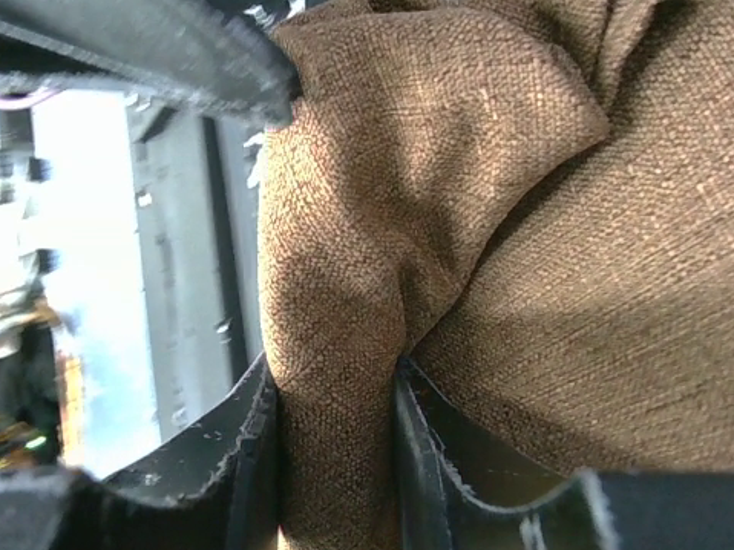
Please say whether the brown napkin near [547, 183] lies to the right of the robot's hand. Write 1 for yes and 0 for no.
1
